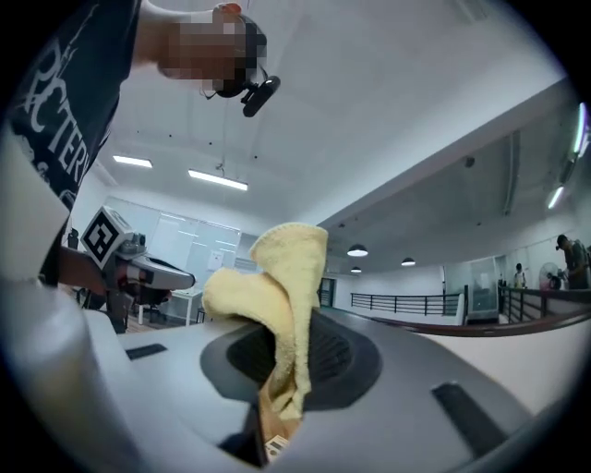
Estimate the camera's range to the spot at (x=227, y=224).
~3.27 m

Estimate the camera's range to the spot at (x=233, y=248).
~3.08 m

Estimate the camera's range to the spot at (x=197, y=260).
~2.65 m

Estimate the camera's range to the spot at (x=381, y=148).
~1.24 m

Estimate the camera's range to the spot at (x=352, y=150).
~1.70 m

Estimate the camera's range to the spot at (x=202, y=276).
~2.57 m

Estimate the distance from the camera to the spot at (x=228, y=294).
~0.09 m

